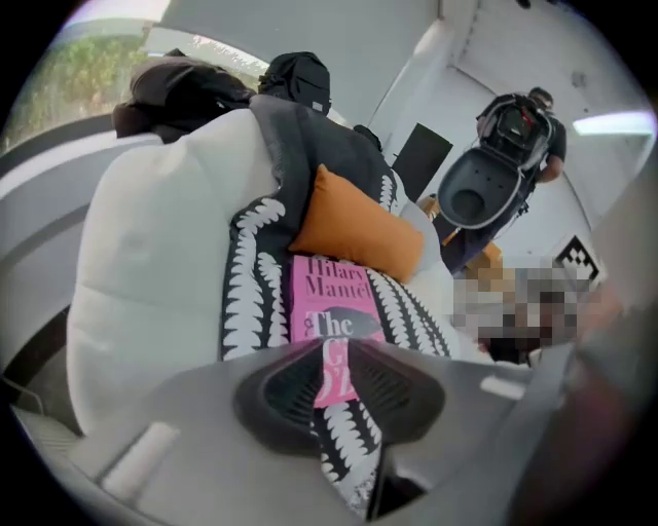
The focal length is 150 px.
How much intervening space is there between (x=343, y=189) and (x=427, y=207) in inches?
91.84

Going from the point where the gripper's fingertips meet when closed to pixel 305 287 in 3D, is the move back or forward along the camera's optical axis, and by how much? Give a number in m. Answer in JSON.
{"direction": "forward", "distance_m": 0.146}

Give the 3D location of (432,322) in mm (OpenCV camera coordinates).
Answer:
(264, 158, 360)

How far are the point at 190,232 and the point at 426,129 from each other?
182.8cm

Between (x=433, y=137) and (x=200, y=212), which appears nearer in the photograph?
(x=200, y=212)

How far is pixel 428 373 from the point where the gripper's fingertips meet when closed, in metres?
0.067

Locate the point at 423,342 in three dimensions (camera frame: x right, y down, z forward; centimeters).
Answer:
(21.0, 18.7, 31.2)

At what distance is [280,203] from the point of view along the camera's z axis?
232mm

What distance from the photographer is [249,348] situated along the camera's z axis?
144 mm

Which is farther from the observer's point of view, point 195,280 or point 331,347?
point 331,347

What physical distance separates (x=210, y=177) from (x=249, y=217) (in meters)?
0.087

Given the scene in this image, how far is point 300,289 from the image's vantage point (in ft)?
0.819

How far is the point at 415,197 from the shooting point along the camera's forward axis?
4.579 ft

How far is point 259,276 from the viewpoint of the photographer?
23.2 cm

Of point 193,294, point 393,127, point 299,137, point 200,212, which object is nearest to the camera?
point 193,294

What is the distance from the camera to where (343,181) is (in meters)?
0.319

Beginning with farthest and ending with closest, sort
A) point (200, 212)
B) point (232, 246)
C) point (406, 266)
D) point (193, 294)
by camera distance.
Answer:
1. point (406, 266)
2. point (232, 246)
3. point (200, 212)
4. point (193, 294)

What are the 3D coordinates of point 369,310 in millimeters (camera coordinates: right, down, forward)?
(69, 91, 283)

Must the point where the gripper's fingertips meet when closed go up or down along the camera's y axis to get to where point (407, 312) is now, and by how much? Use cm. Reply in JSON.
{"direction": "down", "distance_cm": 6.7}

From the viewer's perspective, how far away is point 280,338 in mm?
204

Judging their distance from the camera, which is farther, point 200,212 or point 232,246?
point 232,246

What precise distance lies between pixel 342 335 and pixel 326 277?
0.106 m

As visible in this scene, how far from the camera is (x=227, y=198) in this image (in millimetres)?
209

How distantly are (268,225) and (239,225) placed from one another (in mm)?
52

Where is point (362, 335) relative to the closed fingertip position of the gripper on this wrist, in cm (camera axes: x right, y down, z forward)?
(4.1, 6.8, 13.3)

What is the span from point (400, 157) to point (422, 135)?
0.308 metres

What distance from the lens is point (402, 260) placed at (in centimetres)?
40.6
